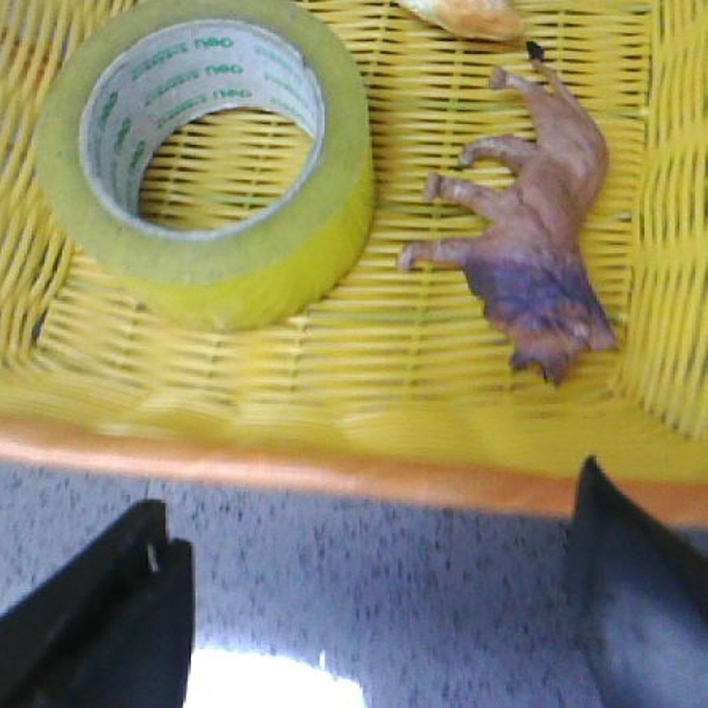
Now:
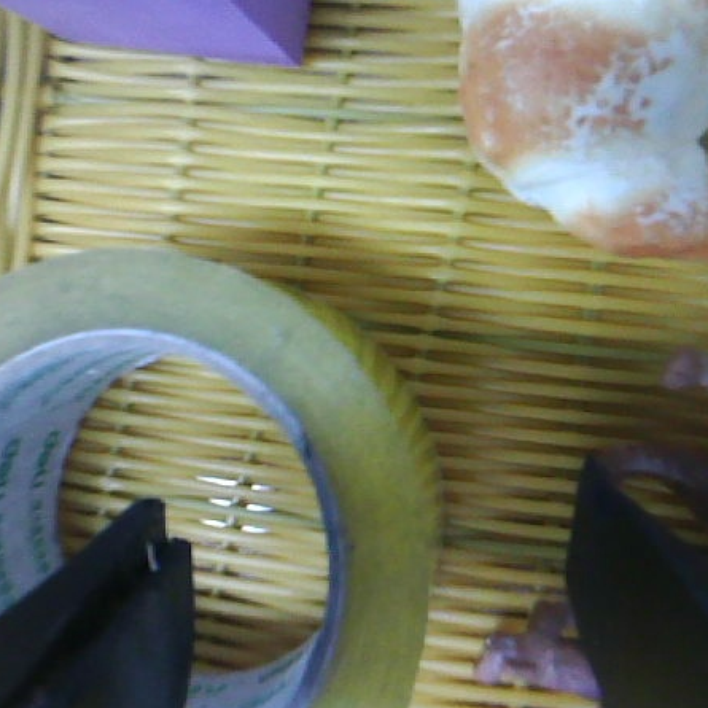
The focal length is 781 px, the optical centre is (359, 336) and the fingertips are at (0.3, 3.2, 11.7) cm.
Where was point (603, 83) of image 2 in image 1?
out of view
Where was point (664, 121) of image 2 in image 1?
out of view
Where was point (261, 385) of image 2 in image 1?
[280, 38]
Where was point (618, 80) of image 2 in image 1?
out of view
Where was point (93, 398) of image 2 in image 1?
[164, 136]
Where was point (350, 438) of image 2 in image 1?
[326, 58]
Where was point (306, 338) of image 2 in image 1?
[302, 18]
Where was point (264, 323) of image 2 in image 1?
[281, 12]
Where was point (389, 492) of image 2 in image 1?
[347, 81]
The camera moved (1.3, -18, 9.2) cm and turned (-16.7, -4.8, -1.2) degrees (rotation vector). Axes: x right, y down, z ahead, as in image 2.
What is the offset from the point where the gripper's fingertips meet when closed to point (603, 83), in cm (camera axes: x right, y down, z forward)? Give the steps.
Match in image 1: out of view, so can't triangulate
Depth by eye: about 13.5 cm
Right of the camera = (x - centre x) * depth / focal length = (603 - 359) * 13.5 / 781 = 4.2 cm
Down from the camera = (y - centre y) * depth / focal length = (83 - 336) * 13.5 / 781 = -4.4 cm
From the fingertips = (right, down, depth) - fingertips = (4.2, -4.4, 13.5) - (0.3, 3.2, 11.7) = (3.9, -7.6, 1.8) cm
Would the fingertips close on that exact spot? no
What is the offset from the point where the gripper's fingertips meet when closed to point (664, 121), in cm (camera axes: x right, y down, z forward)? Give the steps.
Match in image 1: out of view, so can't triangulate
Depth by eye: about 14.1 cm
Right of the camera = (x - centre x) * depth / focal length = (664 - 359) * 14.1 / 781 = 5.5 cm
Down from the camera = (y - centre y) * depth / focal length = (121 - 336) * 14.1 / 781 = -3.9 cm
From the fingertips = (right, down, depth) - fingertips = (5.5, -3.9, 14.1) - (0.3, 3.2, 11.7) = (5.2, -7.1, 2.4) cm
Would the fingertips close on that exact spot? no
